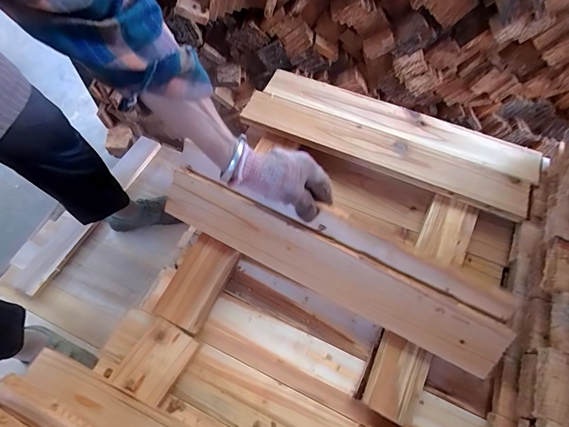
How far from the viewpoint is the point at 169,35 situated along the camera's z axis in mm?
334

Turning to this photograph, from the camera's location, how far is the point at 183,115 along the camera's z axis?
1.170ft

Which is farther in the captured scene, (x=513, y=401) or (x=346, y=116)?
(x=346, y=116)

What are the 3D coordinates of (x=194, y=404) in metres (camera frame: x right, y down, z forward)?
(-0.115, 0.243, 0.416)

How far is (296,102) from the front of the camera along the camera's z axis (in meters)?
0.60

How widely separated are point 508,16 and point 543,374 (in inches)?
28.71

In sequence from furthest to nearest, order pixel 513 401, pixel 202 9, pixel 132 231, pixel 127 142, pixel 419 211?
1. pixel 127 142
2. pixel 132 231
3. pixel 202 9
4. pixel 419 211
5. pixel 513 401

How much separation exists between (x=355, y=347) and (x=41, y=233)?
914 mm

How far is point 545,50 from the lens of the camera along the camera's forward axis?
0.75 meters

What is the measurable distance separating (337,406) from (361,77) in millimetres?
801

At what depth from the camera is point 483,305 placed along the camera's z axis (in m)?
0.41

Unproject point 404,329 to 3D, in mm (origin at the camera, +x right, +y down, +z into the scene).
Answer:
(155, 149, 421)

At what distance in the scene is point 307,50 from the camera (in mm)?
849

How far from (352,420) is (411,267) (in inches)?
8.16

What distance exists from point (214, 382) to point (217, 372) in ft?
0.04

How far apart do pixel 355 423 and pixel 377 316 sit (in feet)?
0.44

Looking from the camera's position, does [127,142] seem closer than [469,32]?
No

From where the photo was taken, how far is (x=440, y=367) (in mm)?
432

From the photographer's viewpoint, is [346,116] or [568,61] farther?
[568,61]

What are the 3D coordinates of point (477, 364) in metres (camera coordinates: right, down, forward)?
(0.238, 0.186, 0.402)

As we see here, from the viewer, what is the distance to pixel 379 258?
43.6 centimetres

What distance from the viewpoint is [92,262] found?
872mm

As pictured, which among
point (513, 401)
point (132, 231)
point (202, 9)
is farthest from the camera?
point (132, 231)
